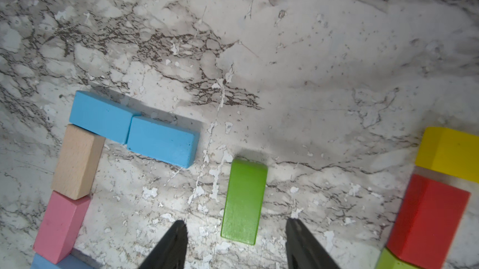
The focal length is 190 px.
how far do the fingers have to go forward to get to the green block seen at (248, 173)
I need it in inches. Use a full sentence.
Along the tool axis, the green block seen at (248, 173) sits beyond the tool tip by 2.2 inches.

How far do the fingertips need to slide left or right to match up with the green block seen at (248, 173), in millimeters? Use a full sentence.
Measured left/right from the fingertips, the green block seen at (248, 173) sits 12 millimeters to the right.

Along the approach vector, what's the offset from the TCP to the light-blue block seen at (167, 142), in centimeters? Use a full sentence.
Projected onto the approach axis, the distance from the fingertips to the light-blue block seen at (167, 142) comes to 7.3 centimeters.

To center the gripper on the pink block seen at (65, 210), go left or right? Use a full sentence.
In this image, the pink block seen at (65, 210) sits on the gripper's left.

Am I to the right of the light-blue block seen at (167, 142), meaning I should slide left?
Yes

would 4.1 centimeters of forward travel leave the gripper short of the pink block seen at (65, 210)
Yes

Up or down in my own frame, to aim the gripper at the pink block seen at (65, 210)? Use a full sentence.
For pointing at the pink block seen at (65, 210), the required vertical shift in the end effector's frame is down.

